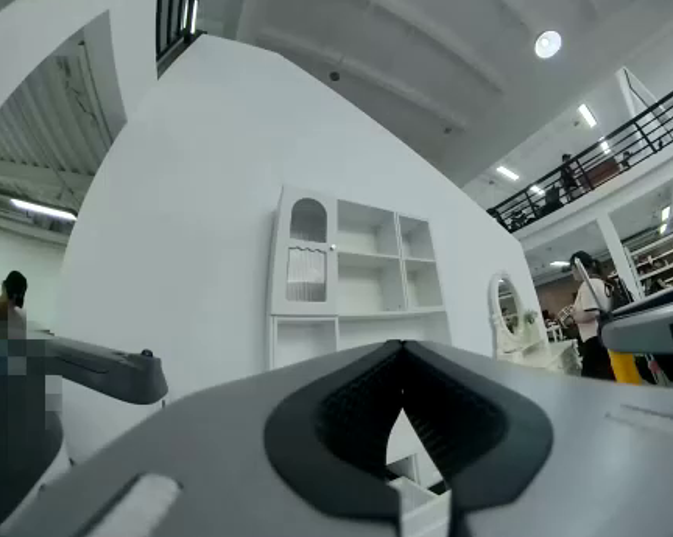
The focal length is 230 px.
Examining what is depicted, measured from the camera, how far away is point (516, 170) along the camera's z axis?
4.303 metres

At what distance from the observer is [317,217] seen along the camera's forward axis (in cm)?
116.8

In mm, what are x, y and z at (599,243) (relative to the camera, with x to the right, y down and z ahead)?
(5931, -354, 3279)

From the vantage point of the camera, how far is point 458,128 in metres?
4.296

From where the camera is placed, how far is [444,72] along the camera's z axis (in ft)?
10.417

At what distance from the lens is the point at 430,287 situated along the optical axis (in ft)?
4.569

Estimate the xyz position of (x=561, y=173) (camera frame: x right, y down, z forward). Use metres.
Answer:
(4.304, -1.778, 2.974)

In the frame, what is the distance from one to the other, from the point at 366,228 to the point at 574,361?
2196 mm

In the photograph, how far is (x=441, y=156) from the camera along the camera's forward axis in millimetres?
4869

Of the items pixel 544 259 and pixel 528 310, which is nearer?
pixel 528 310

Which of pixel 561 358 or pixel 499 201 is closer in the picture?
pixel 561 358

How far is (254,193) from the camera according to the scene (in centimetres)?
134.9

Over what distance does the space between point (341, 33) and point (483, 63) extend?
2.710 metres

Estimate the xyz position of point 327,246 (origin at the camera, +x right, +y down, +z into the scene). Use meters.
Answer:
(-0.043, -0.104, 1.144)

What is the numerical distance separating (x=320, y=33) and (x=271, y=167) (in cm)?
350.3

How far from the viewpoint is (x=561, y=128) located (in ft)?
9.920

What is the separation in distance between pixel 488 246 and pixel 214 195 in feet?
7.678

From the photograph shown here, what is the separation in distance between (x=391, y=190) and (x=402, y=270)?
79.2 centimetres

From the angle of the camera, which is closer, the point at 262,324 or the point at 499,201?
the point at 262,324

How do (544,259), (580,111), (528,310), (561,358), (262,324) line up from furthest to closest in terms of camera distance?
(544,259), (580,111), (528,310), (561,358), (262,324)

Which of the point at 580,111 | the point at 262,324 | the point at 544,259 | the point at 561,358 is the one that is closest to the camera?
the point at 262,324

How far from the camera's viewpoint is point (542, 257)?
175.80 inches

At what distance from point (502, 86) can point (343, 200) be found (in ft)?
16.201
